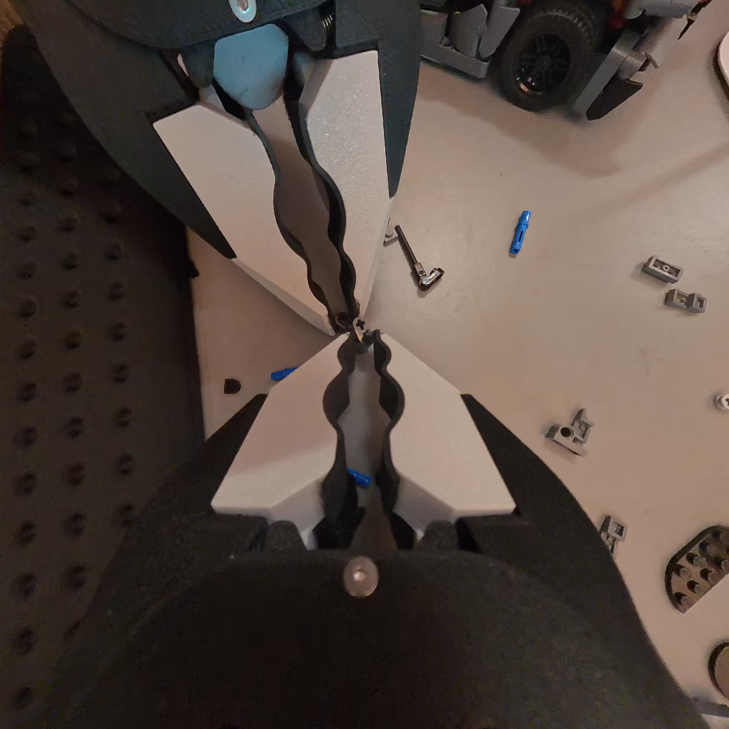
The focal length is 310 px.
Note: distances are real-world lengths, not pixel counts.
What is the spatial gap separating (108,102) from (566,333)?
0.639 feet

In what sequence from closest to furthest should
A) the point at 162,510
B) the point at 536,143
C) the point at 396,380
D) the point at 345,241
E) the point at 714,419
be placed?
1. the point at 162,510
2. the point at 396,380
3. the point at 345,241
4. the point at 714,419
5. the point at 536,143

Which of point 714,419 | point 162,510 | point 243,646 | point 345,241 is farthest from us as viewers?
point 714,419

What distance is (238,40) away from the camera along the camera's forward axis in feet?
0.285

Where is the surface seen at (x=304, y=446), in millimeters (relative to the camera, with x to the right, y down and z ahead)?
(-15, 21, 77)

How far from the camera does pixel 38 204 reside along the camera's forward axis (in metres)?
0.166

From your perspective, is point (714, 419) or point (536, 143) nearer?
point (714, 419)

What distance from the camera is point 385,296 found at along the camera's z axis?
16.9 centimetres

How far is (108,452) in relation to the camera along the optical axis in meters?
0.142

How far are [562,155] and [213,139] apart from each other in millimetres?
191

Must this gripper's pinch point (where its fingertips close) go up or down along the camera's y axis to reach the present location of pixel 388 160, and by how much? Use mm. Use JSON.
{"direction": "up", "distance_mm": 56}

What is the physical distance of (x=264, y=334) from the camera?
0.556 ft

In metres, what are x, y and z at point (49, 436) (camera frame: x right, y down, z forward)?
(-0.149, 0.034, 0.144)

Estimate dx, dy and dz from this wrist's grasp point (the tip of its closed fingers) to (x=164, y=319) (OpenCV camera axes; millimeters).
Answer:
(-104, -8, 6)

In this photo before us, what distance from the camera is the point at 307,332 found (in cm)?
16.8

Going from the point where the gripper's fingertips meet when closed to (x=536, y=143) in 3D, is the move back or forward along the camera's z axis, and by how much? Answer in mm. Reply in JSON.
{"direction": "forward", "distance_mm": 27}

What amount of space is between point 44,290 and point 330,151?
0.549ft

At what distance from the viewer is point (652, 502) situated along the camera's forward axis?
144mm

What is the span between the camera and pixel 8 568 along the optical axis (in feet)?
0.442

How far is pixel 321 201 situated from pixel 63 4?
12.6cm

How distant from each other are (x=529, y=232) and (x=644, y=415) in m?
0.111

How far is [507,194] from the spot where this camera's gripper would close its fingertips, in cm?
11.8

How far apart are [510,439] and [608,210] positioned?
0.555ft

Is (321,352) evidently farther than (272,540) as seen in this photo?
Yes

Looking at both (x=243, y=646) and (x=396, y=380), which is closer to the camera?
(x=243, y=646)

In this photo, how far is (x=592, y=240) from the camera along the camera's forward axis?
0.168m

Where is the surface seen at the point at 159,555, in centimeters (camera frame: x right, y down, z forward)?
(-3.7, 3.5, 5.5)
